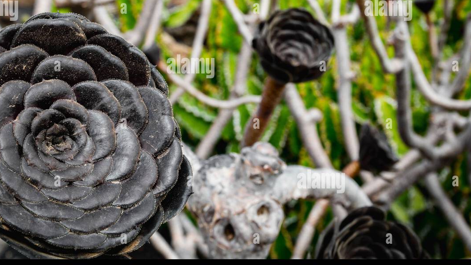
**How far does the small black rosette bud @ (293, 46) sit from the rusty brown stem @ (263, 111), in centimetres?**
Roughly 7.2 centimetres.

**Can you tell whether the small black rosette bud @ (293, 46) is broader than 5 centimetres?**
Yes.

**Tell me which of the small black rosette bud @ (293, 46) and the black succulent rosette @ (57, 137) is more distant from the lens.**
The small black rosette bud.

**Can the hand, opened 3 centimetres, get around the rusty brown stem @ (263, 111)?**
Yes.

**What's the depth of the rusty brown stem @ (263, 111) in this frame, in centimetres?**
Roughly 69.2 centimetres.

